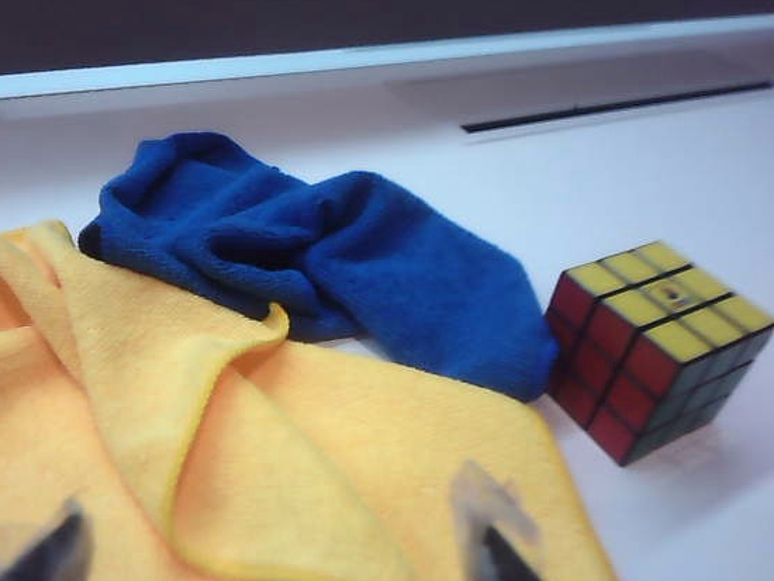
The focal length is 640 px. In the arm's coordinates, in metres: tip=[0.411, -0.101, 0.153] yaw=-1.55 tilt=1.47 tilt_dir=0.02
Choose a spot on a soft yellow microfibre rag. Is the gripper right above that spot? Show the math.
Soft yellow microfibre rag: at (199, 466)
Going straight down, the gripper lands: below the image
Gap right in the image ≈ -0.034 m
Gap up in the image ≈ 0.084 m
Image right, in the arm's axes = (cos(yaw), sin(yaw)) = (cos(-1.55), sin(-1.55)) = (0.021, -1.000)
Image up, in the arm's axes = (-sin(yaw), cos(yaw)) = (1.000, 0.021)
Move = gap right * image right + gap up * image up = -0.034 * (0.021, -1.000) + 0.084 * (1.000, 0.021) = (0.083, 0.036) m
Target = tip + move = (0.411, -0.101) + (0.083, 0.036) = (0.494, -0.065) m
Distance to move = sqrt(0.083^2 + 0.036^2) = 0.090 m
Lined up (within 0.02 m)? 0.090 >= 0.02, so no
